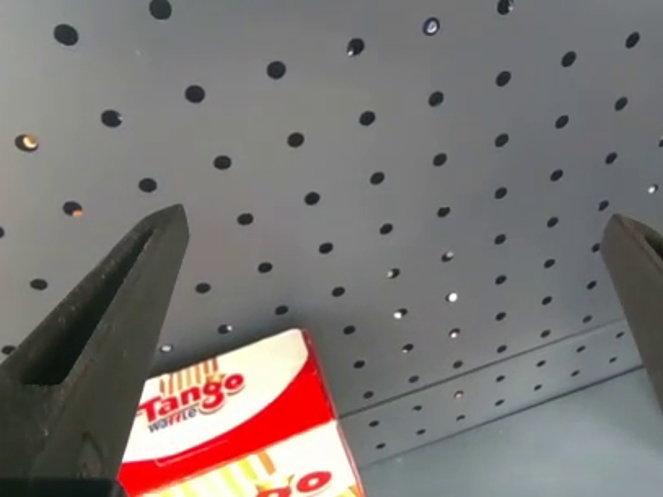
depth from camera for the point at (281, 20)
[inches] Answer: Approximately 6.0 inches.
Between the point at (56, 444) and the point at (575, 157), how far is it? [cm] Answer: Approximately 20.2 centimetres.
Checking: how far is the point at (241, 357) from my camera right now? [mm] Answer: Approximately 208 millimetres.
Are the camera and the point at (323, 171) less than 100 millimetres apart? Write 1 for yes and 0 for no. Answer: 0
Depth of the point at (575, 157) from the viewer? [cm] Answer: Approximately 21.0 centimetres.
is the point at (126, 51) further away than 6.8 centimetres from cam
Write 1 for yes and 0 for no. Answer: 1
